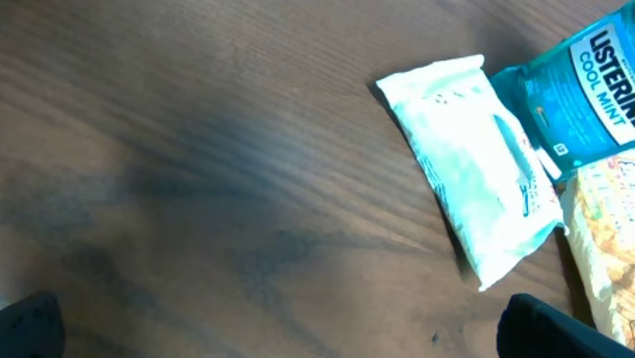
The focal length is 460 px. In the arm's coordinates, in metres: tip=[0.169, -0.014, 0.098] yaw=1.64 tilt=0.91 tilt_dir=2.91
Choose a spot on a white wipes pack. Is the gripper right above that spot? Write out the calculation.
White wipes pack: pixel (466, 137)
Where the gripper would land: (179, 332)
Offset right in the image ~ 0.136 m
Offset up in the image ~ 0.099 m
Image right, in the arm's axes = (cos(yaw), sin(yaw)) = (cos(1.64), sin(1.64)) = (-0.069, 0.998)
Image up, in the arm's axes = (-sin(yaw), cos(yaw)) = (-0.998, -0.069)
Move = offset right * image right + offset up * image up = 0.136 * (-0.069, 0.998) + 0.099 * (-0.998, -0.069) = (-0.108, 0.129) m
New position = tip + move = (0.169, -0.014) + (-0.108, 0.129) = (0.061, 0.115) m
Distance to move = sqrt((-0.108)**2 + 0.129**2) = 0.168 m
Lined up (within 0.02 m)? 0.168 >= 0.02, so no
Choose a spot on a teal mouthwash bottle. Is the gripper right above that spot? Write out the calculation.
Teal mouthwash bottle: pixel (623, 86)
Where the gripper would land: (179, 332)
Offset right in the image ~ 0.191 m
Offset up in the image ~ 0.114 m
Image right, in the arm's axes = (cos(yaw), sin(yaw)) = (cos(1.64), sin(1.64)) = (-0.069, 0.998)
Image up, in the arm's axes = (-sin(yaw), cos(yaw)) = (-0.998, -0.069)
Move = offset right * image right + offset up * image up = 0.191 * (-0.069, 0.998) + 0.114 * (-0.998, -0.069) = (-0.127, 0.183) m
New position = tip + move = (0.169, -0.014) + (-0.127, 0.183) = (0.042, 0.169) m
Distance to move = sqrt((-0.127)**2 + 0.183**2) = 0.223 m
Lined up (within 0.02 m)? 0.223 >= 0.02, so no
